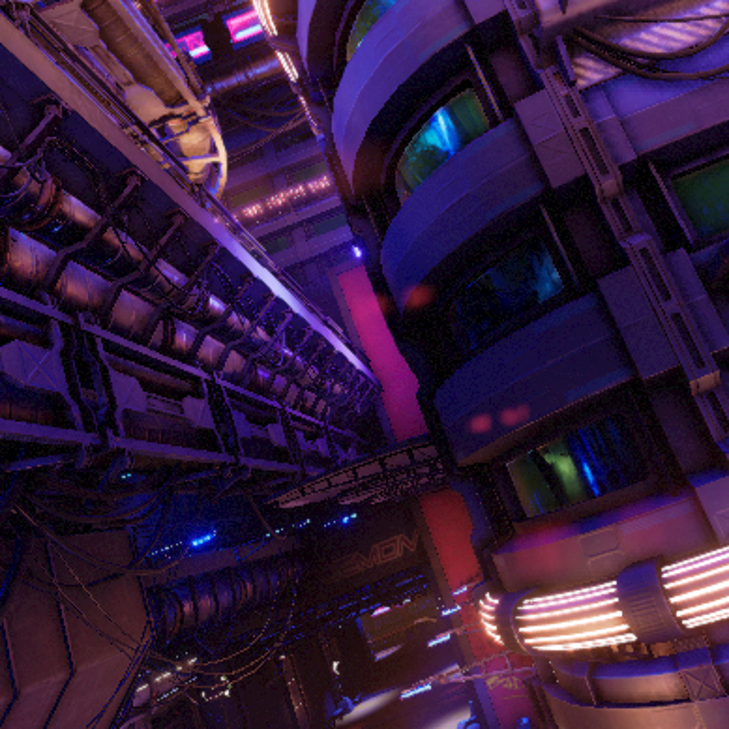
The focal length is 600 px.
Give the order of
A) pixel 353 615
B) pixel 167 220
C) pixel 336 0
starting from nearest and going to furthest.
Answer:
pixel 336 0 < pixel 167 220 < pixel 353 615

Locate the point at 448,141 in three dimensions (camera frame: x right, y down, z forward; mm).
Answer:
(1515, -3851, 10279)

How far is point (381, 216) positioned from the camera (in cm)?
1316

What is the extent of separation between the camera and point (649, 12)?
327 inches

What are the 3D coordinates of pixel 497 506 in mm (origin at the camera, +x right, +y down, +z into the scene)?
(2537, 2665, 10938)

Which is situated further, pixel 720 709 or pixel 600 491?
pixel 600 491

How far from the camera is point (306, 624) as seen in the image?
37702 millimetres

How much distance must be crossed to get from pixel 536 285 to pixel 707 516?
164 inches

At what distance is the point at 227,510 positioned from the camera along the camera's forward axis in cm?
3589

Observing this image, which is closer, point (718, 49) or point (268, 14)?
point (718, 49)

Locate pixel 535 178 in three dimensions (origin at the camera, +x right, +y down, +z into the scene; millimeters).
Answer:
(2547, -2734, 8568)

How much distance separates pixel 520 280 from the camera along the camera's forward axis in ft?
30.8

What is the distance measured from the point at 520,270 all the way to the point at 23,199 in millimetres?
7696

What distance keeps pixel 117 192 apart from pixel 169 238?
1284mm

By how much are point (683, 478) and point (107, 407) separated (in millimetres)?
9374

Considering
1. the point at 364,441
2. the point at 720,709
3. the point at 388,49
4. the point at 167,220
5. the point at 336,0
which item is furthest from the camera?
the point at 364,441

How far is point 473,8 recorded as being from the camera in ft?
30.2

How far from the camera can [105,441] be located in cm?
1054

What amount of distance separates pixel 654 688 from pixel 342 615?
32118 mm

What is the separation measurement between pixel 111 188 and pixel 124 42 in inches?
242

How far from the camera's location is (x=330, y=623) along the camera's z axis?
124 ft

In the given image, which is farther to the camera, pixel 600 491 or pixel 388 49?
pixel 388 49

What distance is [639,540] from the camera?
744cm
